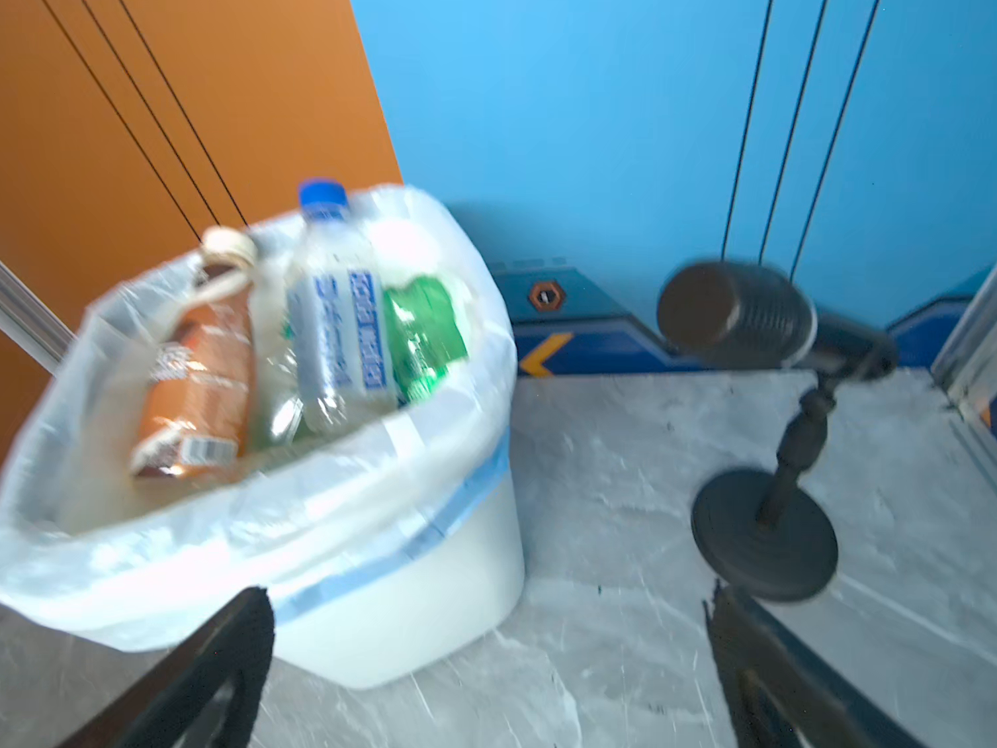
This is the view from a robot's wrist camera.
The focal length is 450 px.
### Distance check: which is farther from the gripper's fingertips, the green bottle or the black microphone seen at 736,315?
green bottle

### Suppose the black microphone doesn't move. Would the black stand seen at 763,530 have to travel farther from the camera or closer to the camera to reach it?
closer

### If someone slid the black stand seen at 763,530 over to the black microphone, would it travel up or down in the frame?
up

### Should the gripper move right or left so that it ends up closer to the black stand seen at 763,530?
right

